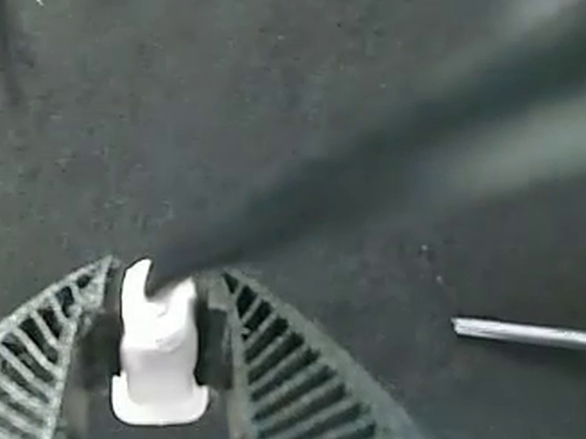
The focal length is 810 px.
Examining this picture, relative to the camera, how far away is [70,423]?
0.341 ft

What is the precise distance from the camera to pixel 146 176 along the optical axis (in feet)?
0.839

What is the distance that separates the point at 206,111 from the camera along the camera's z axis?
25.8 cm

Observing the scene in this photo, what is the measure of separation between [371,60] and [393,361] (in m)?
0.093

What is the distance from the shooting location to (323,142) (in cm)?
25.2

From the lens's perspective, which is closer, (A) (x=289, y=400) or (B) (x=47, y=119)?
(A) (x=289, y=400)

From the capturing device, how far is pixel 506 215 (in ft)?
0.790

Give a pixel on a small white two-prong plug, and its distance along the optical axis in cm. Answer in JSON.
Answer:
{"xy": [156, 366], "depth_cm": 12.4}

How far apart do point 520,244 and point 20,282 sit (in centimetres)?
15.3

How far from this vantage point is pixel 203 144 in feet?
0.839

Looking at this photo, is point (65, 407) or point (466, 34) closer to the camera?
point (65, 407)

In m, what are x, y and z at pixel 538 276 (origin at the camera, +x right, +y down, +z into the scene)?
(0.069, 0.016, 0.236)

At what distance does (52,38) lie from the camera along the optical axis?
0.270 m

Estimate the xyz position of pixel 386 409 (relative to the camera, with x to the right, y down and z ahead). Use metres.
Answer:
(0.011, 0.023, 0.099)

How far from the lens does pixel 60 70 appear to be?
26.7 cm

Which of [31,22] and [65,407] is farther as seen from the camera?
[31,22]

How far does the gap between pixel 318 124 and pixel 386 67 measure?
0.028 metres
